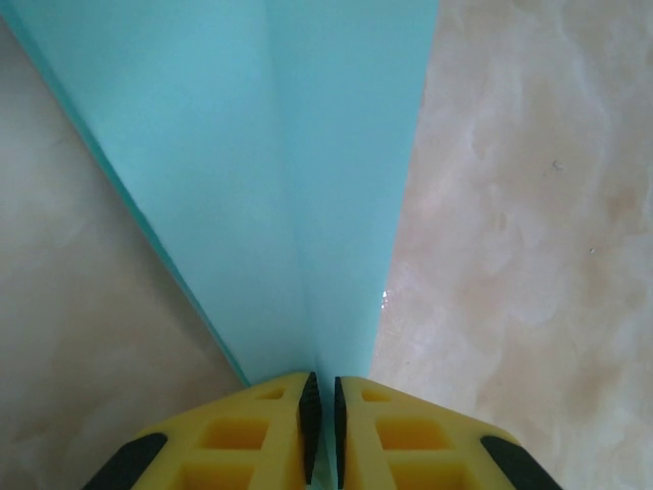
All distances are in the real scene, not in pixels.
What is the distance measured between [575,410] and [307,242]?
0.112 metres

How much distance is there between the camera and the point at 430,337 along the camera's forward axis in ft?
0.359

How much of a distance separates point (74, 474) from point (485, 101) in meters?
0.138

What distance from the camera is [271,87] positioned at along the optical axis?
9.5 centimetres

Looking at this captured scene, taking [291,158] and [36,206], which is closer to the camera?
[36,206]

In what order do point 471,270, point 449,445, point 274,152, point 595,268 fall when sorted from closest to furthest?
point 449,445 → point 274,152 → point 471,270 → point 595,268

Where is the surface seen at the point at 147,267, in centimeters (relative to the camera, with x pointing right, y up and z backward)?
(-3.5, -0.4, -8.0)

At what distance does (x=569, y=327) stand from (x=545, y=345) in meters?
0.013

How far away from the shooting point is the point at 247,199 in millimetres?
91

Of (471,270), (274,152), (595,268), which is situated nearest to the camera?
(274,152)

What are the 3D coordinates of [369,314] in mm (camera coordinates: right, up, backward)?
(13, -17, -102)

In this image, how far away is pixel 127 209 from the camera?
0.260 ft

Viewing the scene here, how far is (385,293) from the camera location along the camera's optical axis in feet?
0.341

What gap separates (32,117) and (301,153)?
55mm

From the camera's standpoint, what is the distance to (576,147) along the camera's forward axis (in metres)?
0.139

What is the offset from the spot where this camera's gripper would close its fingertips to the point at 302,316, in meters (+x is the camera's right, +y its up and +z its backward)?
(-0.005, 0.018, -0.001)

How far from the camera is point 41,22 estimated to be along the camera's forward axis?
0.074 metres

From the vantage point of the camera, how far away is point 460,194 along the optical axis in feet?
0.380

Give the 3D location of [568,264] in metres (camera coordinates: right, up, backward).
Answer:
(0.085, -0.006, -0.135)

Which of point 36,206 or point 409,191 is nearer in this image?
point 36,206

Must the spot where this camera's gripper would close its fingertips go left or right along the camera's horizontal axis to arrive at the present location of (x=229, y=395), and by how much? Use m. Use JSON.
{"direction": "left", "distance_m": 0.020}

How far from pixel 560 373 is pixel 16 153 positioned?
15.9cm

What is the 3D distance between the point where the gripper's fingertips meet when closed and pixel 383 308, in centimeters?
2.6

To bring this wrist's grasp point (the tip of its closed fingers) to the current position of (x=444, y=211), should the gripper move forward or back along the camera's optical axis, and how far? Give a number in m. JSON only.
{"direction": "forward", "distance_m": 0.019}

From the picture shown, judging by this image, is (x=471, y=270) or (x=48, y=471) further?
(x=471, y=270)

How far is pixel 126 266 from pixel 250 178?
0.033 metres

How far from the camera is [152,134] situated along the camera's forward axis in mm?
82
